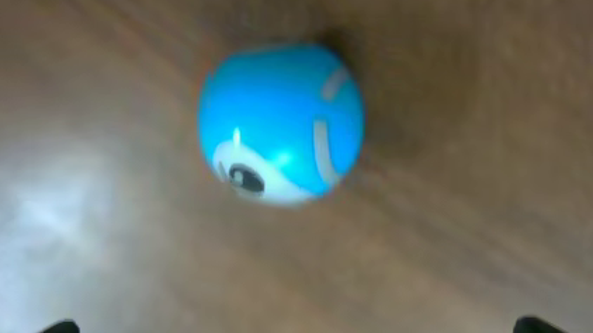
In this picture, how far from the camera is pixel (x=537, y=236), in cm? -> 18.0cm.
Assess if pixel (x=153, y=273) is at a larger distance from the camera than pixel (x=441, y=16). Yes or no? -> Yes.
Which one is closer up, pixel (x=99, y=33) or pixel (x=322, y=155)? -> Pixel (x=322, y=155).
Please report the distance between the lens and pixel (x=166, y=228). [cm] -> 22.7cm.
